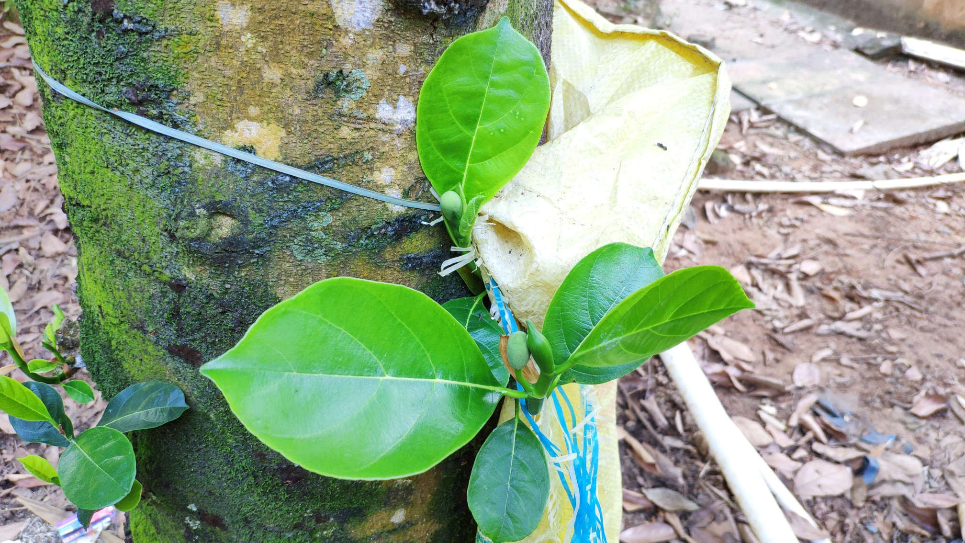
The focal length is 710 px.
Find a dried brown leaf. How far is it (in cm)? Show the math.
Pixel: (822, 479)
Endpoints: (794, 481), (853, 476)
Apparent size = sqrt((853 - 794)^2 + (481 - 476)^2) = 59 px
Actual size: about 8.4 cm
Depth = focal length * actual size / apparent size = 710 * 8.4 / 59 = 101.1 cm
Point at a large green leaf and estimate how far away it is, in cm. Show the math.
Pixel: (357, 378)
Endpoints: (204, 367), (499, 393)
Apparent size = sqrt((499 - 204)^2 + (393 - 367)^2) = 296 px
Actual size: about 15.7 cm
Depth = focal length * actual size / apparent size = 710 * 15.7 / 296 = 37.7 cm
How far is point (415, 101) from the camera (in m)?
0.475
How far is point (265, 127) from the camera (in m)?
0.447
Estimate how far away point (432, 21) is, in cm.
46.0
